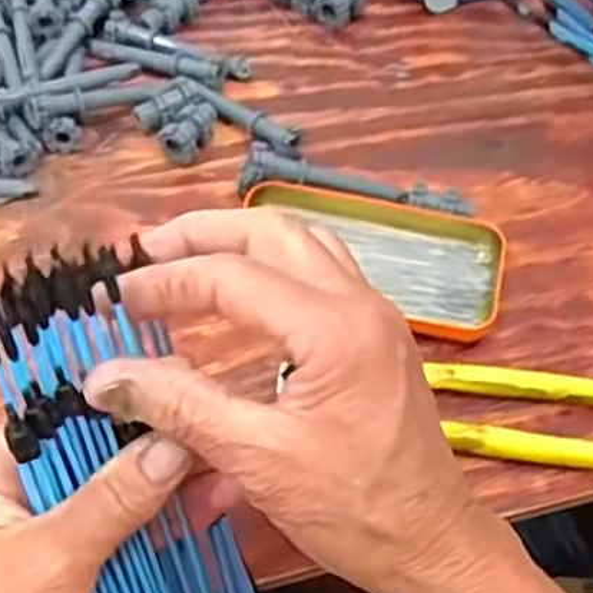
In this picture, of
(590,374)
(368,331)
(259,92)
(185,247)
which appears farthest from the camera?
(259,92)

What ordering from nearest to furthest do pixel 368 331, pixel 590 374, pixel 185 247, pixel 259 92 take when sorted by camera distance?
pixel 368 331, pixel 185 247, pixel 590 374, pixel 259 92

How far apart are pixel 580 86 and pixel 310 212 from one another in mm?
226

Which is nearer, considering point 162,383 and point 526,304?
point 162,383

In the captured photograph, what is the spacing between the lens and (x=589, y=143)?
0.584 m

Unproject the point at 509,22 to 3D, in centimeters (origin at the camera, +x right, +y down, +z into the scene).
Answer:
(14.9, -18.9, 65.9)

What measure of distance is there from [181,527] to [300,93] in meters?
0.352

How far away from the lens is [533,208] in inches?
21.56

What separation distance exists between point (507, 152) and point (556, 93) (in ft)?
0.220

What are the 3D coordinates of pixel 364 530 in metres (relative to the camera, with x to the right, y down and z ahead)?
(0.020, 0.069, 0.260)

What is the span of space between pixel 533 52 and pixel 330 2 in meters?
0.143

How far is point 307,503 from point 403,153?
352 millimetres

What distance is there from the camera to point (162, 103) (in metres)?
0.564

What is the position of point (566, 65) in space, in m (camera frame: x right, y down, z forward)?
(0.182, -0.154, 0.632)

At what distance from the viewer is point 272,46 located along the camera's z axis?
2.075ft

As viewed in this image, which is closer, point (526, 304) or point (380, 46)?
point (526, 304)

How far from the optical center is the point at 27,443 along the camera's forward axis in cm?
27.3

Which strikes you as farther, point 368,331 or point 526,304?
point 526,304

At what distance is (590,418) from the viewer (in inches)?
18.09

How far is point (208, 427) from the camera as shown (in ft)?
0.885

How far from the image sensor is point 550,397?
452mm

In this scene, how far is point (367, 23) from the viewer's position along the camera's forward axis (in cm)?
65.4

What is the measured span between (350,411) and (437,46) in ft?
1.422
